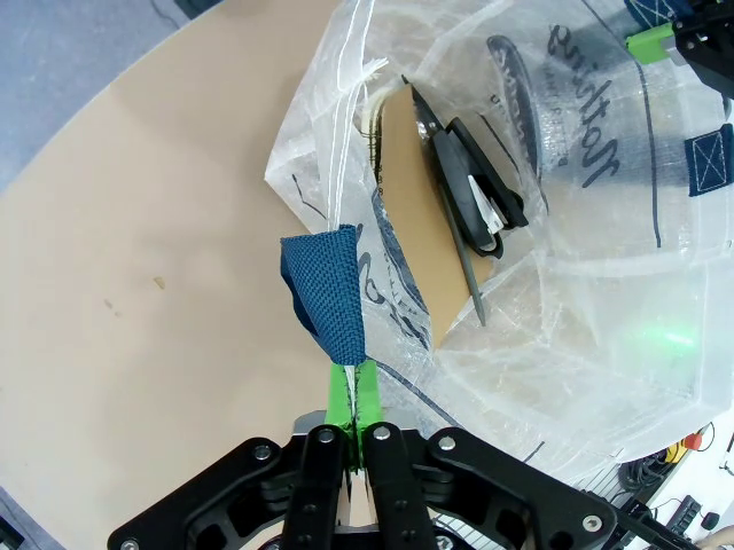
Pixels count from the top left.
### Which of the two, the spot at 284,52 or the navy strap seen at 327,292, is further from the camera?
spot at 284,52

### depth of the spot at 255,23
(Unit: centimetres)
33.9

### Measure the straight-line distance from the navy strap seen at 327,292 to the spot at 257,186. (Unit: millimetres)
263

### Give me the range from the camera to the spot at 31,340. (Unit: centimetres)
32.4

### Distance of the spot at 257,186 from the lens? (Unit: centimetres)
36.4

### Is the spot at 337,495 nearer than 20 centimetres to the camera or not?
yes

